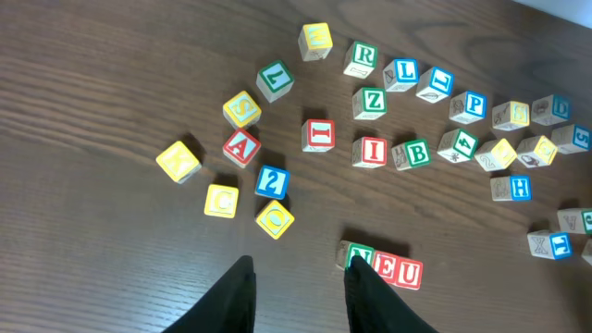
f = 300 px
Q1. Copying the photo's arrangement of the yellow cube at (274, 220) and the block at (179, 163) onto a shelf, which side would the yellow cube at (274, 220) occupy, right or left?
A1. Right.

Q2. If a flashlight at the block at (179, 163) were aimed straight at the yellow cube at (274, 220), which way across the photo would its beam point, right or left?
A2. Right.

